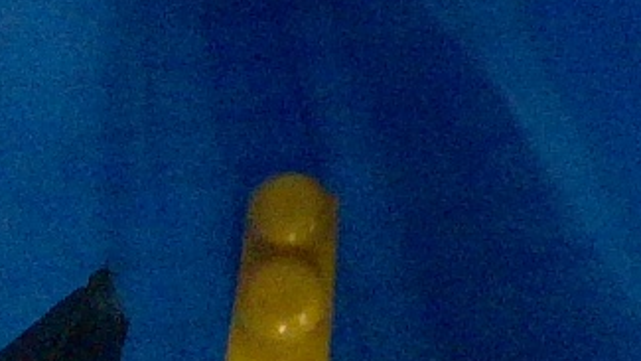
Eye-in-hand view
Along the tool axis, the yellow block seen at column 284, row 298 sits beyond the tool tip by 10.3 centimetres.
To line up with the yellow block seen at column 284, row 298, the gripper must shift left.
